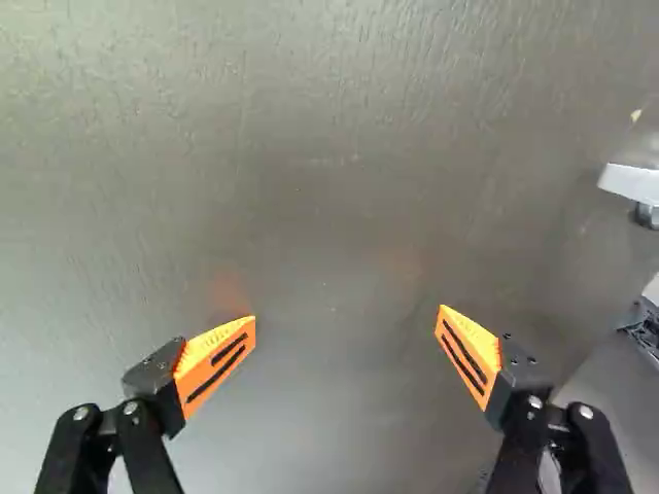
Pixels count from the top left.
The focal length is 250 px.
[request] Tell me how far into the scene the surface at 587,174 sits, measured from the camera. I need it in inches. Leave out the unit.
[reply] 6.0
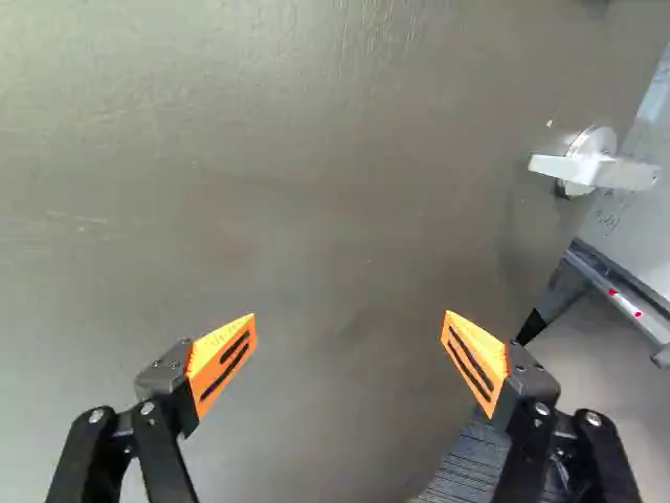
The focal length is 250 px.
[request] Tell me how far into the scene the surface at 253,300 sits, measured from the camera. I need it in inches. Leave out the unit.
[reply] 10.7
